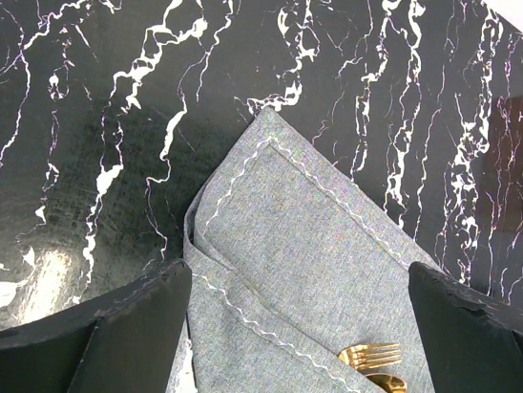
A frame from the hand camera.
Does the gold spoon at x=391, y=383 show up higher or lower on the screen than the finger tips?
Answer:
Lower
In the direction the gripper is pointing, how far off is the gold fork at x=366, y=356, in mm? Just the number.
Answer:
66
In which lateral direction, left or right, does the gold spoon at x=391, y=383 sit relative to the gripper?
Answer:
right
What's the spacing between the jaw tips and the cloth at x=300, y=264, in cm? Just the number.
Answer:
23
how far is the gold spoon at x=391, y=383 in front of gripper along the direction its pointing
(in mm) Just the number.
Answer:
42
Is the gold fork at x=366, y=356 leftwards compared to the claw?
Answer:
No
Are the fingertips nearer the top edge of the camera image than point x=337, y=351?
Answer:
Yes
